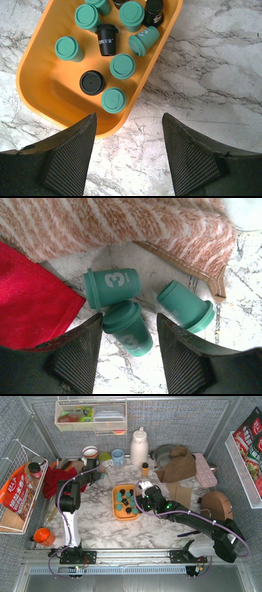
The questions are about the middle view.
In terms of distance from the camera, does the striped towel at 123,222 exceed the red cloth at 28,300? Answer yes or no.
no
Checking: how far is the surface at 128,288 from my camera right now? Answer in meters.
0.126
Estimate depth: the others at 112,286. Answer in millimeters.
121
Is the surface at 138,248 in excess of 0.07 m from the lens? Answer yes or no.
yes
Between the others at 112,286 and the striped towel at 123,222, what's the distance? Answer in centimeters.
4.6
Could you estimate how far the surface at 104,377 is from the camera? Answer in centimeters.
16.1
